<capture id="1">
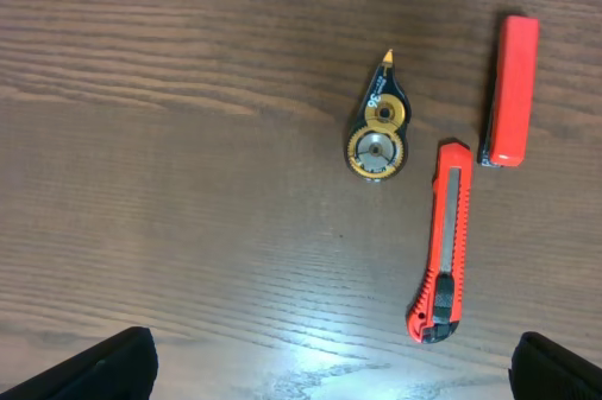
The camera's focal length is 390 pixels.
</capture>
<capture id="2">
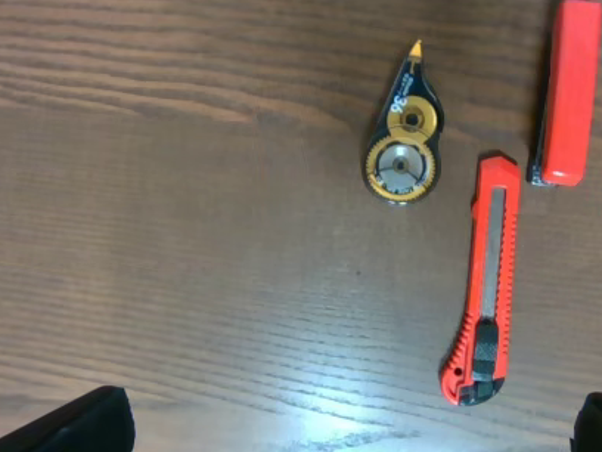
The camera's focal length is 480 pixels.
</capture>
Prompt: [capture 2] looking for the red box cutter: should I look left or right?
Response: Right.

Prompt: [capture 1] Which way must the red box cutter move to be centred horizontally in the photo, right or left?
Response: Left.

